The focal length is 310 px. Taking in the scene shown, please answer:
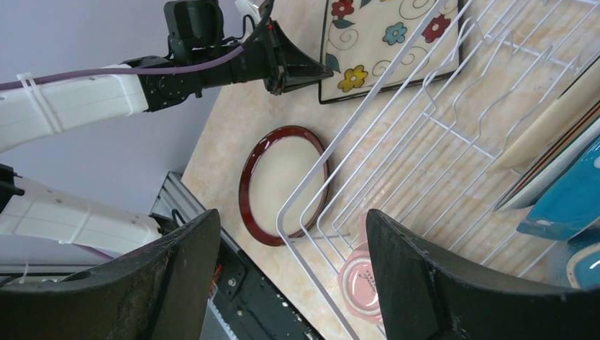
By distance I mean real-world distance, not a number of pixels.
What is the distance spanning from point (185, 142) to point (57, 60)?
31.2cm

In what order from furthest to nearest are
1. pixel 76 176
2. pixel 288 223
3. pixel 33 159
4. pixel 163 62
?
pixel 76 176, pixel 33 159, pixel 288 223, pixel 163 62

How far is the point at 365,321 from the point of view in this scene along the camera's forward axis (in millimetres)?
396

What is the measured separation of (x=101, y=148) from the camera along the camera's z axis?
691mm

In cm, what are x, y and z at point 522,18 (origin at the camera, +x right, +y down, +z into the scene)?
(26.0, -17.7, 35.8)

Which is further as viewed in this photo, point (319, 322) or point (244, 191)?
point (244, 191)

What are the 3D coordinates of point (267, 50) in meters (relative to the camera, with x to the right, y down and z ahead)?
(-0.048, -0.174, 0.453)

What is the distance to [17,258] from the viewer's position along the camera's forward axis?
67.1 cm

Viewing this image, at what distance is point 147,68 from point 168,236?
13.43 inches

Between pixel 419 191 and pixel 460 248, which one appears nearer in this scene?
pixel 460 248

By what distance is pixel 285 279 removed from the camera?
0.493m

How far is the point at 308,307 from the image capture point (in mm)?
456

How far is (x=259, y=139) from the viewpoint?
24.13 inches

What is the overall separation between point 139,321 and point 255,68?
0.431m

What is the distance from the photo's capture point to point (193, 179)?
73.4cm

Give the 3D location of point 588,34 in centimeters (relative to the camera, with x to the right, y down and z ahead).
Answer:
(29.6, -13.9, 31.6)

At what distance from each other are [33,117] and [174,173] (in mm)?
496

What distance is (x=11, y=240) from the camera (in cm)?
65.2

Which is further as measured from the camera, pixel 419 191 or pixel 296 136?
pixel 296 136

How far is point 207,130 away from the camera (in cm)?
74.3

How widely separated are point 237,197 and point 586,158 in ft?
1.755

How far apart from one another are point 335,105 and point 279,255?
10.34 inches

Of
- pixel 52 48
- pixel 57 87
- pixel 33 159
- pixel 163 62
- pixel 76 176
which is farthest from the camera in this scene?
pixel 76 176
